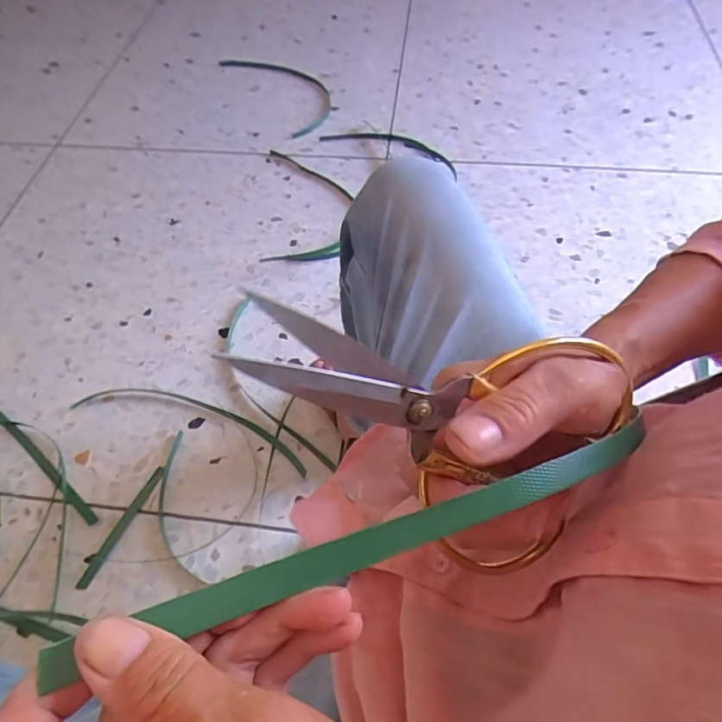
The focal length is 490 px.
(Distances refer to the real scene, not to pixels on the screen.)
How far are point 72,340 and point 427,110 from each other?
1.07 metres

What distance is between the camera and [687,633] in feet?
0.46

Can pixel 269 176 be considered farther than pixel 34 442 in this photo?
Yes

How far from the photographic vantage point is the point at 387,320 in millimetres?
432

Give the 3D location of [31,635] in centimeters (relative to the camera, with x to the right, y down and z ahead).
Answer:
(-46.5, 38.7, 69.3)

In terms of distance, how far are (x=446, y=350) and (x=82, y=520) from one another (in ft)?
2.22

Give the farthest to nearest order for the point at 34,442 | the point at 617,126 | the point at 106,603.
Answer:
the point at 617,126
the point at 34,442
the point at 106,603

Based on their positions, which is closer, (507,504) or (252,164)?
(507,504)

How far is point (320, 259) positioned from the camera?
1.03 m

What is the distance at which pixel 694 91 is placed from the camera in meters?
1.30

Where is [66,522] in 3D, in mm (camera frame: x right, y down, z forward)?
(-463, 255, 772)

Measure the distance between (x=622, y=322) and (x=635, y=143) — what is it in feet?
3.95

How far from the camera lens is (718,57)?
4.463ft

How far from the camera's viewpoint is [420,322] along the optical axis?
41.6cm

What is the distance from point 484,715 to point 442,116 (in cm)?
139.5

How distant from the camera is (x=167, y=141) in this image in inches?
53.54

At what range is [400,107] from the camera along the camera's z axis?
1.38 metres

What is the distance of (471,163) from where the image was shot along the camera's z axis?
1196mm

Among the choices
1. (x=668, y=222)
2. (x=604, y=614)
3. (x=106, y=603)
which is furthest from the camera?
(x=668, y=222)

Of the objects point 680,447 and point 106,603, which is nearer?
point 680,447

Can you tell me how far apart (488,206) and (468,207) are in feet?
2.36

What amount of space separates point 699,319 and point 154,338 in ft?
3.00

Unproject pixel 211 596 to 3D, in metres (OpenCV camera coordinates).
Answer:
(-0.049, 0.076, 0.159)
